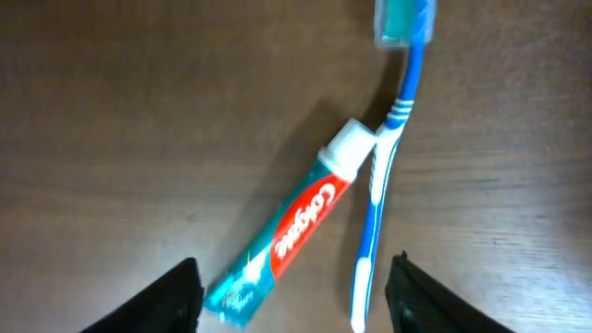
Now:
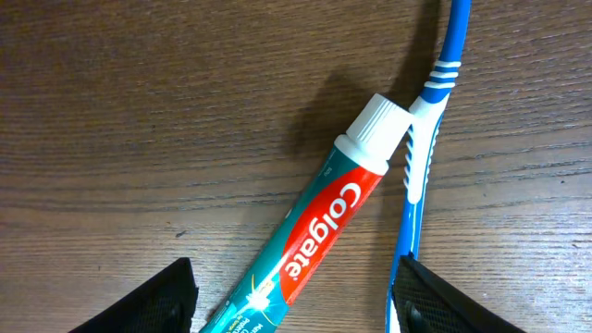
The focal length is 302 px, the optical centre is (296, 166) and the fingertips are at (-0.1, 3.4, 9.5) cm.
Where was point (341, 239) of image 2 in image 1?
[319, 227]
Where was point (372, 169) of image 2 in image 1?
[343, 176]
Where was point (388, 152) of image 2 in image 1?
[358, 163]
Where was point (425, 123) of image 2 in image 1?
[385, 144]
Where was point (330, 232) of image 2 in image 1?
[310, 222]
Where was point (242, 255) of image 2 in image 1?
[240, 236]
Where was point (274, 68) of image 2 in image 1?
[276, 94]
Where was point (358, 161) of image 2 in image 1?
[333, 169]
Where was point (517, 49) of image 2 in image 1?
[456, 94]
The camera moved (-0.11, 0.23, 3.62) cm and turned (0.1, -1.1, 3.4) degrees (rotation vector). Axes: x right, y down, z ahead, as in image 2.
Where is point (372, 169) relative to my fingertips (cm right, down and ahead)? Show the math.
In image 1: (343, 176)
Lens distortion: small
Without the rotation = (343, 176) rotated by (-0.1, 1.1, -3.4) degrees = (349, 174)
Parallax in x = 349 - 372 = -23 px
Pixels from centre = 349 - 296 = 53 px
Depth = (focal length × move right - pixels from centre × move ahead) / parallax = (302 × (-0.11) - 53 × 3.62) / (-23) = (-33.22 - 191.86) / (-23) = -225.08 / (-23) = 9.8 cm
Right of the camera = (x - centre x) × depth / focal length = (372 - 296) × 9.8 / 302 = 2.5 cm
Down from the camera = (y - centre y) × depth / focal length = (169 - 166) × 9.8 / 302 = 0.1 cm
Offset = (right, down, depth) - fingertips = (2.5, 0.1, 9.8) - (-0.1, 3.4, 9.5) = (2.6, -3.3, 0.3) cm
Would closing now pinch that exact spot? no
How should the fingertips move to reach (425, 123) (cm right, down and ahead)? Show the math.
In image 1: (385, 144)
Lens distortion: small
Without the rotation = (385, 144) rotated by (-0.1, 1.1, -3.4) degrees = (390, 139)
Parallax in x = 390 - 425 = -35 px
Pixels from centre = 390 - 296 = 94 px
Depth = (focal length × move right - pixels from centre × move ahead) / parallax = (302 × (-0.11) - 94 × 3.62) / (-35) = (-33.22 - 340.28) / (-35) = -373.5 / (-35) = 10.7 cm
Right of the camera = (x - centre x) × depth / focal length = (425 - 296) × 10.7 / 302 = 4.6 cm
Down from the camera = (y - centre y) × depth / focal length = (123 - 166) × 10.7 / 302 = -1.5 cm
Offset = (right, down, depth) - fingertips = (4.6, -1.5, 10.7) - (-0.1, 3.4, 9.5) = (4.7, -4.9, 1.2) cm
Would closing now pinch that exact spot? no
